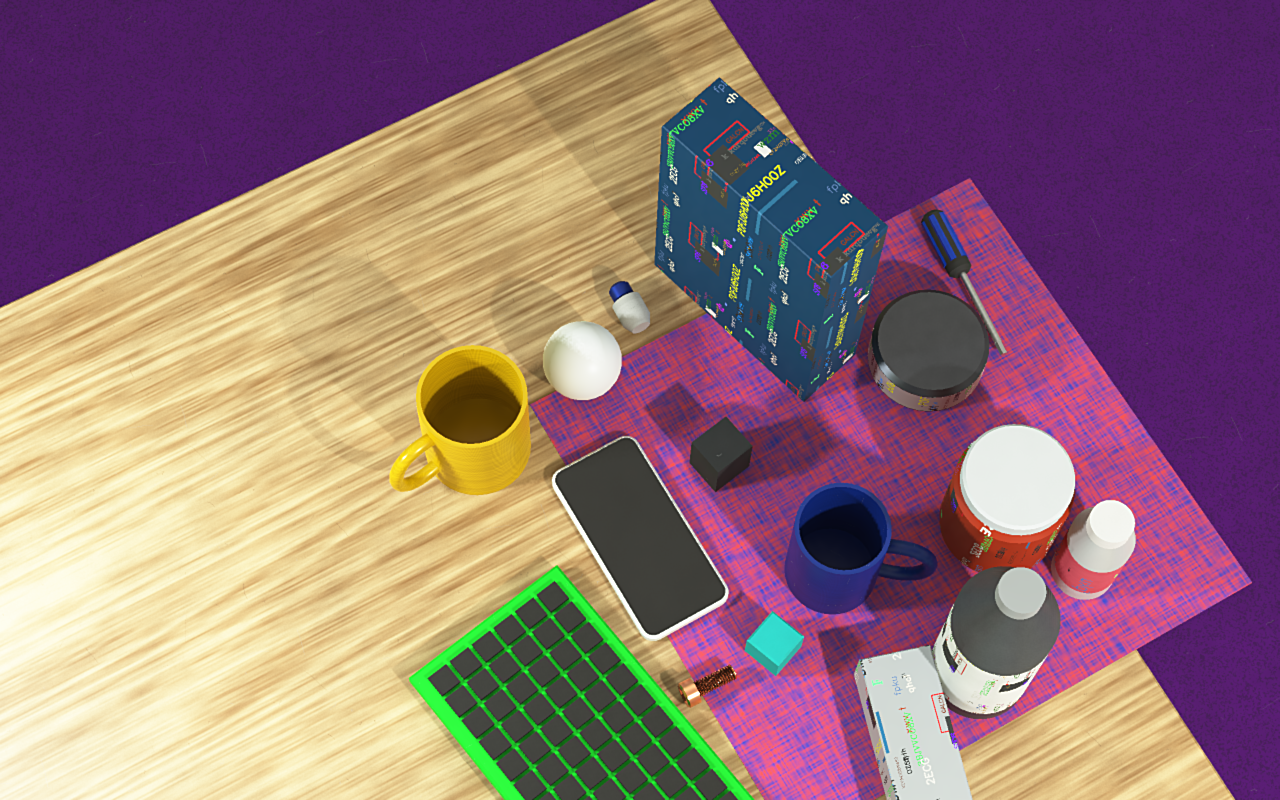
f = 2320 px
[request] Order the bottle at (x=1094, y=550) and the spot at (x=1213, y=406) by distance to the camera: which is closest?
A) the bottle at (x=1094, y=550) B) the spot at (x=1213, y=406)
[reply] A
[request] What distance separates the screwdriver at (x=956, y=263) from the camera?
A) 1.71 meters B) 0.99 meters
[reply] A
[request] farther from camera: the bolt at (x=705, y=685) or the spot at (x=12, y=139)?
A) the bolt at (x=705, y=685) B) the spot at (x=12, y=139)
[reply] B
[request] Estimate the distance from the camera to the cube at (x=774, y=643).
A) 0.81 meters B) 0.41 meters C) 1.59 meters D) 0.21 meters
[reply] C
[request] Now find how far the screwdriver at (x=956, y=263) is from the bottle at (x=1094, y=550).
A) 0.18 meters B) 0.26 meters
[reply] B
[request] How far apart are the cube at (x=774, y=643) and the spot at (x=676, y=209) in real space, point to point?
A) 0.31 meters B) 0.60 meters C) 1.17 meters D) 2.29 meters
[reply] A
